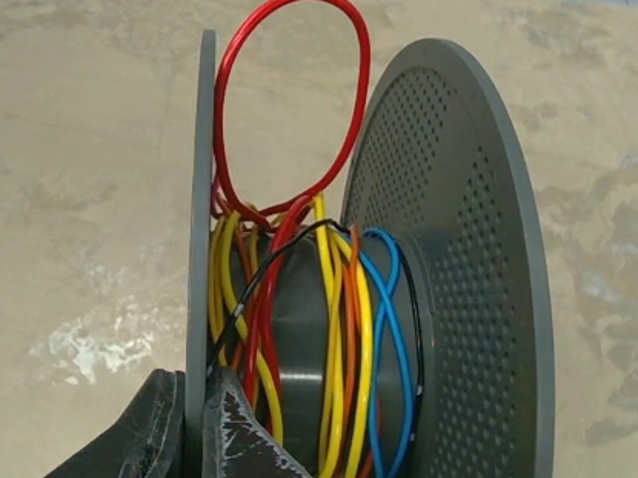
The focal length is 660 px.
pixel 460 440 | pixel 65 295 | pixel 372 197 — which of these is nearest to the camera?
pixel 460 440

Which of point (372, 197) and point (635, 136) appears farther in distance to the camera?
point (635, 136)

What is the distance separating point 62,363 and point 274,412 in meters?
0.28

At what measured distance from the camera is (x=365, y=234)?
19.2 centimetres

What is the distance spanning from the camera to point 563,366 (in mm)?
416

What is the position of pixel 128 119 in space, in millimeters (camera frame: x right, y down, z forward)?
(-143, -89, 483)

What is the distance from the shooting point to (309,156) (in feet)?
1.55

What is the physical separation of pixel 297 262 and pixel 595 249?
0.33 metres

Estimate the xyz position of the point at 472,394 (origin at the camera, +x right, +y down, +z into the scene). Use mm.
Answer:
(34, 35, 152)

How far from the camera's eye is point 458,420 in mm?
155

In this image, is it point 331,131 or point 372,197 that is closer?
point 372,197

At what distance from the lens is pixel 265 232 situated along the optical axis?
0.18m

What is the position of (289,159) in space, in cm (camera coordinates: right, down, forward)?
(-2.3, -5.6, 47.2)

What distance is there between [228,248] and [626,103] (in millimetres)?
418

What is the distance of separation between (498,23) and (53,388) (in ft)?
1.37

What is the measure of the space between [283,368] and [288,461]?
0.08 meters

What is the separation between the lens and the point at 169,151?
1.550ft

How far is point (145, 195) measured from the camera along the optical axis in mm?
455

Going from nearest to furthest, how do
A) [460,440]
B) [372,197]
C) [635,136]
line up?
1. [460,440]
2. [372,197]
3. [635,136]

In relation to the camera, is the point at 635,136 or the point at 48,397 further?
the point at 635,136

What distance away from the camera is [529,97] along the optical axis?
1.645 ft

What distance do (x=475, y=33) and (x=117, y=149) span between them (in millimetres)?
284

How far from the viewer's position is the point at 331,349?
170 mm
